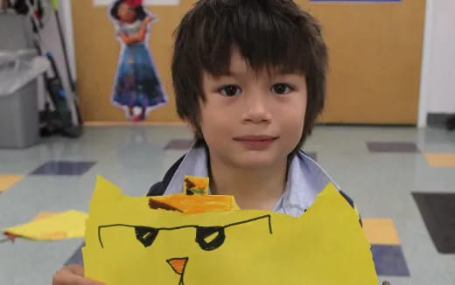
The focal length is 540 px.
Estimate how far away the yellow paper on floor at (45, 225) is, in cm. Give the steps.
Edge pixels: (3, 230), (85, 223)
Physical size ≈ 23.0 cm
Size in pixels = √((85 - 3)² + (230 - 223)²) = 82 px
Distance from the camera = focal length · physical size / size in pixels = 540 · 23.0 / 82 = 151.5 cm
